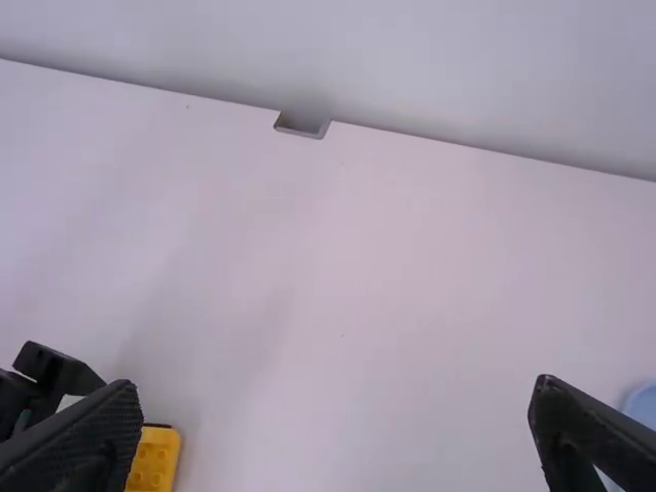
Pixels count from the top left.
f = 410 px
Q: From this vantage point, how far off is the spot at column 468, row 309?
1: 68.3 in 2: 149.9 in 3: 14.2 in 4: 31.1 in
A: 3
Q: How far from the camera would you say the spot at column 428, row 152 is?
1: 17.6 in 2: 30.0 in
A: 1
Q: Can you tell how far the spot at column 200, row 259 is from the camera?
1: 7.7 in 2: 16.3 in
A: 2
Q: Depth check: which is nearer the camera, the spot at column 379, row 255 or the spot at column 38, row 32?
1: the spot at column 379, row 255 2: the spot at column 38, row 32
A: 1
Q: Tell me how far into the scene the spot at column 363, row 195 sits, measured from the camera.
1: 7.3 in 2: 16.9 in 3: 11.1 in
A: 2
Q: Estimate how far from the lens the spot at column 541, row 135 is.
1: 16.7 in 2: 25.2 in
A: 1
